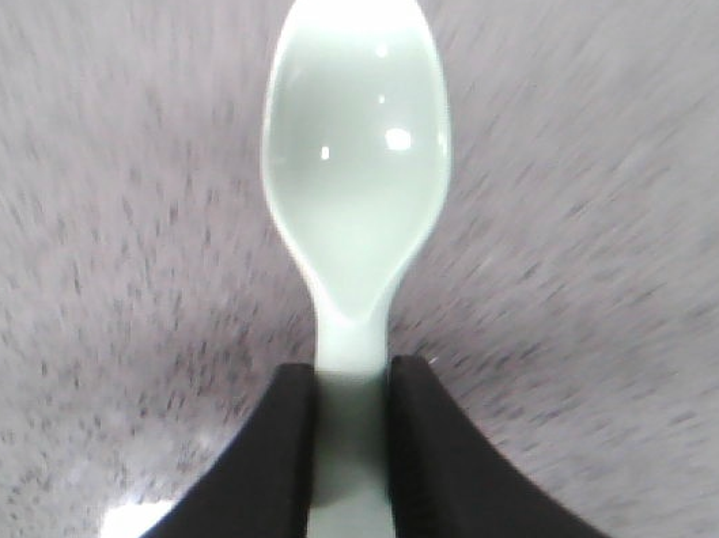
The spot at 567,482 sits 236 millimeters from the camera.
Depth-wise, the spot at 97,382 exceeds the spot at 340,258 by 96 millimeters.
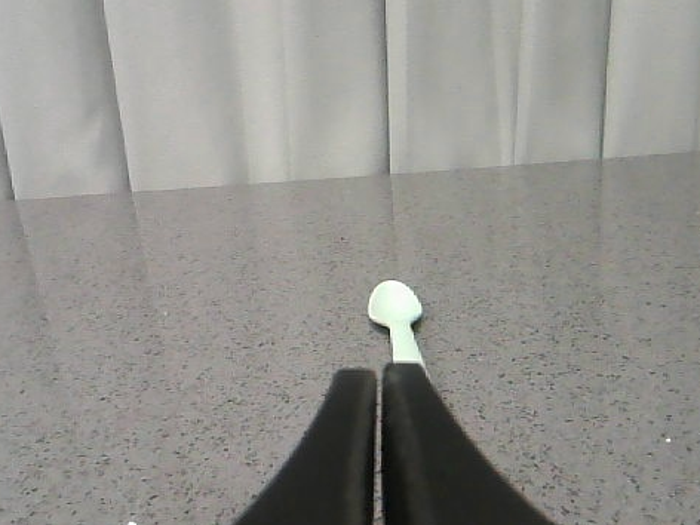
The spot at 460,114 sits 759 millimeters from the camera.
Depth-wise, the spot at 65,476 exceeds the spot at 365,439 by 239 millimeters.
